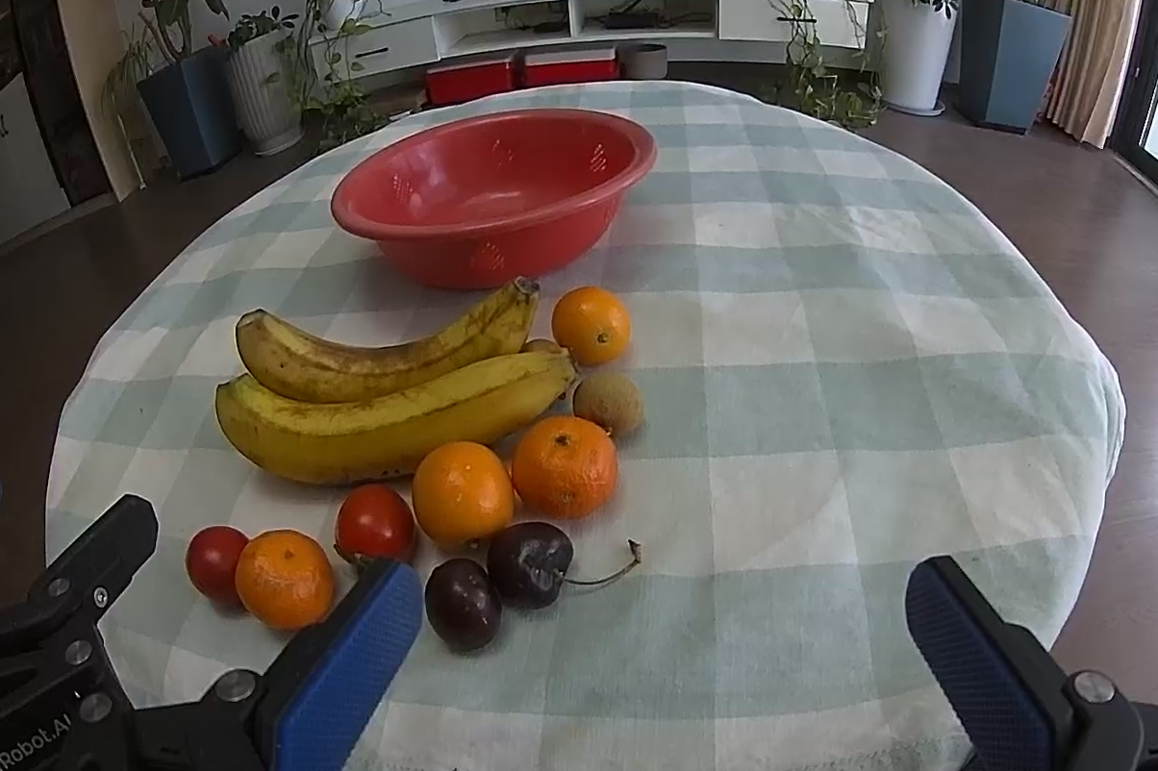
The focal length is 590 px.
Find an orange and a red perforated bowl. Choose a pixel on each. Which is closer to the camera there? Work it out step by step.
Orange: at (566, 457), depth ≈ 20.4 cm
Red perforated bowl: at (480, 201), depth ≈ 39.0 cm
Depths: 20.4 < 39.0
Closer to the camera: orange
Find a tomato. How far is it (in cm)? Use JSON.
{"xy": [373, 526], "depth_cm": 18.7}
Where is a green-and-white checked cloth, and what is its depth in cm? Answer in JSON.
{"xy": [870, 391], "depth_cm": 25.9}
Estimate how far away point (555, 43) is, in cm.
178.8
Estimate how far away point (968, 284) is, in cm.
32.0
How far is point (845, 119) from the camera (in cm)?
171.4
